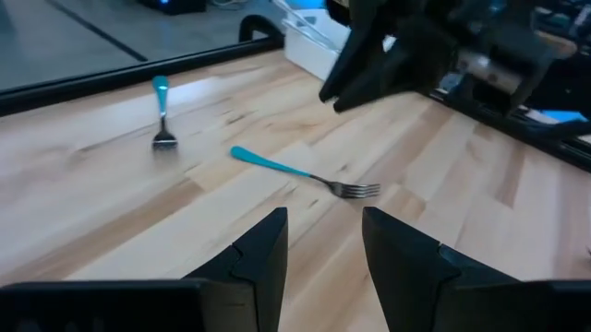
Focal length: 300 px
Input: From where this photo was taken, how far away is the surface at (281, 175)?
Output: About 34.0 cm.
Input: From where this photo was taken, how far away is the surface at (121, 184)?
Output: About 28.7 cm.
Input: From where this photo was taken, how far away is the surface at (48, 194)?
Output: About 26.3 cm.
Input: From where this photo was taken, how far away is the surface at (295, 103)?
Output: About 46.7 cm.
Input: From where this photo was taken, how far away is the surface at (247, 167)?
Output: About 34.0 cm.
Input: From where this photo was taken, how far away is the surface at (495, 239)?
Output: About 33.0 cm.
